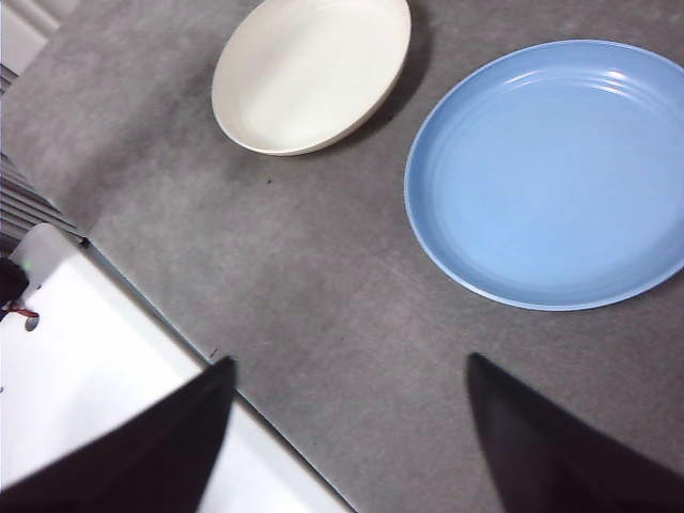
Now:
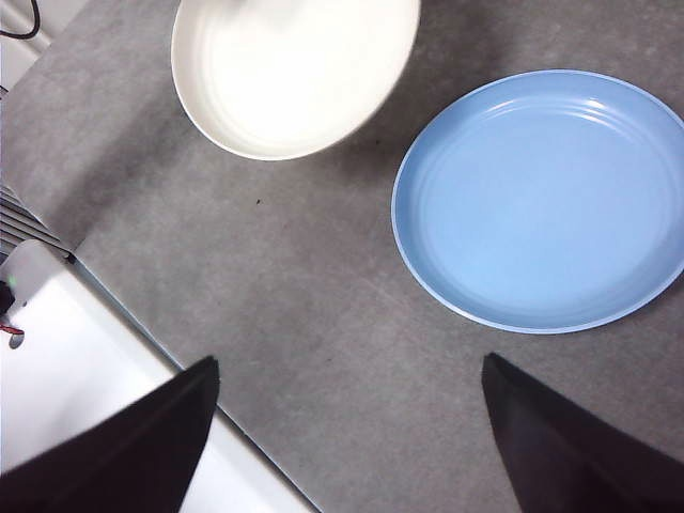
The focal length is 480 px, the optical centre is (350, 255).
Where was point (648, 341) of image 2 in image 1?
[668, 318]
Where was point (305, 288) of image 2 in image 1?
[317, 267]
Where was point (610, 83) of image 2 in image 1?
[631, 53]
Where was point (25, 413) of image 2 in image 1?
[42, 393]
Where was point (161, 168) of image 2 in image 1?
[172, 149]
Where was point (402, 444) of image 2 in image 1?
[416, 422]
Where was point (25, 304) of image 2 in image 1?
[39, 286]
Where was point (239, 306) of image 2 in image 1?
[252, 286]
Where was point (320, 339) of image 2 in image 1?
[332, 318]
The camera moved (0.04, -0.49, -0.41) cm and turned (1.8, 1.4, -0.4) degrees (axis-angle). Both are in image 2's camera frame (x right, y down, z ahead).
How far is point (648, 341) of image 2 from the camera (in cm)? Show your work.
Match in image 1: (668, 318)
Lens distortion: small
Corrected for the turn = (668, 318) rotated by (-1.8, -1.4, 0.4) degrees = (652, 334)
Parallax in y = 334 - 341 = -7 px, too small to triangulate
Depth by eye ≈ 29.3 cm
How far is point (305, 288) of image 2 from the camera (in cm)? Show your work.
Match in image 1: (317, 267)
Lens distortion: small
Corrected for the turn = (317, 267) rotated by (-1.8, -1.4, 0.4) degrees = (305, 282)
Parallax in y = 282 - 288 = -6 px, too small to triangulate
Depth by eye ≈ 39.1 cm
